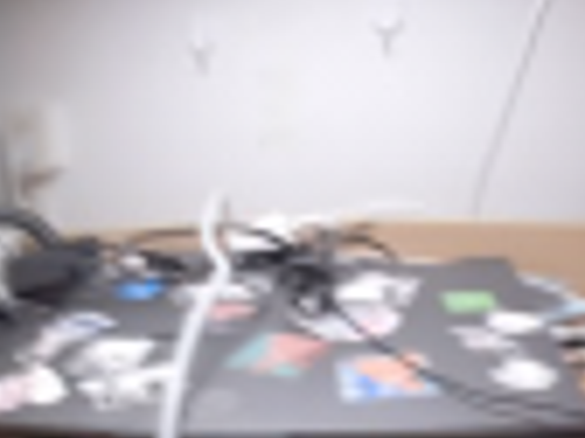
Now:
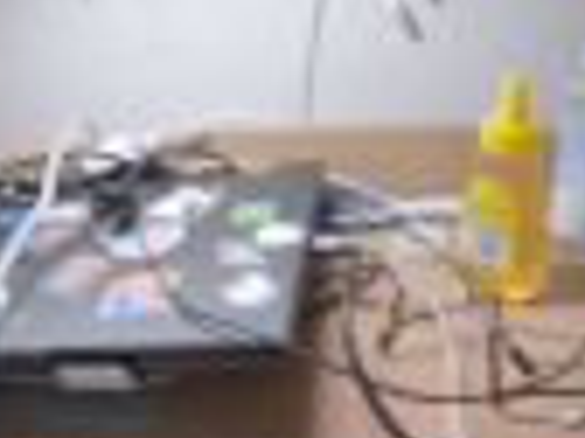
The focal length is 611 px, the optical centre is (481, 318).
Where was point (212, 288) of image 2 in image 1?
[478, 371]
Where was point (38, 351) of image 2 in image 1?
[268, 436]
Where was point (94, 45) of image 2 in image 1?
[207, 123]
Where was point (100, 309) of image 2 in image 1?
[341, 391]
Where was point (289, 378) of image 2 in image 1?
out of view
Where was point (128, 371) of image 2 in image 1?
out of view
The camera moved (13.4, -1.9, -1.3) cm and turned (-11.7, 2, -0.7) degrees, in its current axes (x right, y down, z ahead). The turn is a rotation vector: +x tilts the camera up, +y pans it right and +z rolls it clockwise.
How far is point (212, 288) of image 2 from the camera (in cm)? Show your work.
In image 1: (478, 371)
Lens distortion: too large to triangulate
Estimated depth ≈ 31.1 cm
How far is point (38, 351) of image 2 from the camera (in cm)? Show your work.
In image 1: (268, 436)
Lens distortion: too large to triangulate
Estimated depth ≈ 25.6 cm
